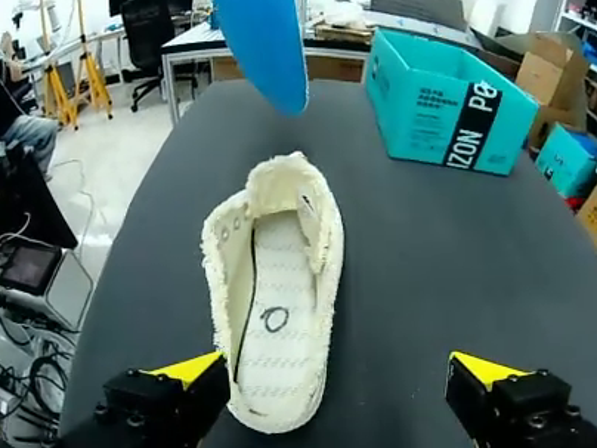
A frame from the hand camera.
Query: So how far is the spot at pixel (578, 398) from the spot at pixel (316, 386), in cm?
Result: About 28.3 centimeters
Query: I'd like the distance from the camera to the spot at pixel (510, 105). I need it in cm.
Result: About 35.8 centimeters
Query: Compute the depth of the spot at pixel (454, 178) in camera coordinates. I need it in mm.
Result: About 430 millimeters
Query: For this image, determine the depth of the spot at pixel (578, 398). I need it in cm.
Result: About 18.2 centimeters
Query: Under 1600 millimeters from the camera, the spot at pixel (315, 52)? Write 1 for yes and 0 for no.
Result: 1
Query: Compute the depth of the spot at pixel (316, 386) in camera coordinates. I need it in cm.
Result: About 18.9 centimeters
